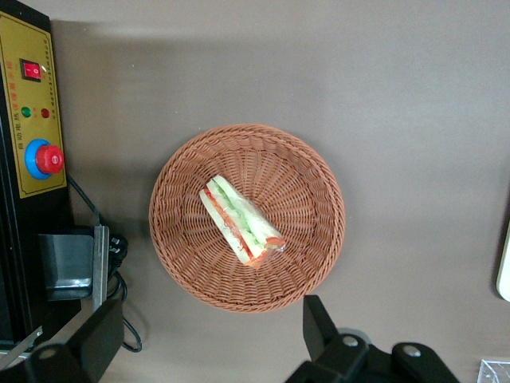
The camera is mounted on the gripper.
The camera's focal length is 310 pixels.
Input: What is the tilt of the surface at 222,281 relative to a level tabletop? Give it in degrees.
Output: About 48 degrees
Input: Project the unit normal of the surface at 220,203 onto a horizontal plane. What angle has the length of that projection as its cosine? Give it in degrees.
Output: About 44 degrees
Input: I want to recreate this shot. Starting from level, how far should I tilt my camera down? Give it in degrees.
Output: About 79 degrees
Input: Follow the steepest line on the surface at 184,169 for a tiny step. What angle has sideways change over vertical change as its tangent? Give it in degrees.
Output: About 29 degrees
